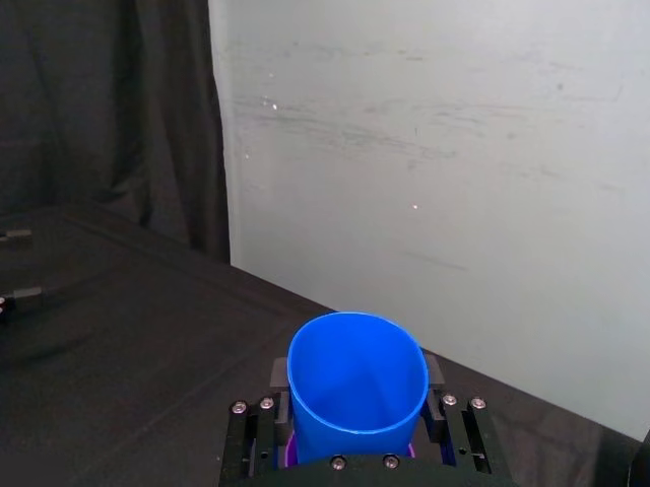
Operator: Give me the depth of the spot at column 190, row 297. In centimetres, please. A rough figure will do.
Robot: 49 cm
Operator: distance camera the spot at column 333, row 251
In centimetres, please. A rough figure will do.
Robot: 83 cm
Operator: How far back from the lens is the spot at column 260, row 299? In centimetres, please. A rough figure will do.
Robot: 49 cm
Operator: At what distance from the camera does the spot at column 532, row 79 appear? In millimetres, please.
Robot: 528 mm
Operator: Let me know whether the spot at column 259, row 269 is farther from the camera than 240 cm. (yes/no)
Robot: no
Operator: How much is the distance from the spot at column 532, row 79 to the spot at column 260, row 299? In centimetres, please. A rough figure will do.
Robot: 46 cm
